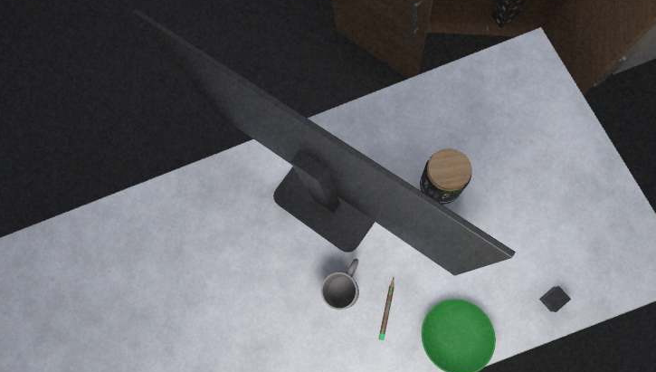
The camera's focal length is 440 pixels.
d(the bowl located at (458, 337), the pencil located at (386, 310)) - 14.5 cm
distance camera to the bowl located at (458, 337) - 87.2 cm
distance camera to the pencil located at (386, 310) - 89.1 cm
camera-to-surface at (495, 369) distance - 152.6 cm
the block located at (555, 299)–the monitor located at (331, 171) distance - 50.6 cm
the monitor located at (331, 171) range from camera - 70.6 cm
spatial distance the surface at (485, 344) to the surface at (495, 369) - 79.1 cm
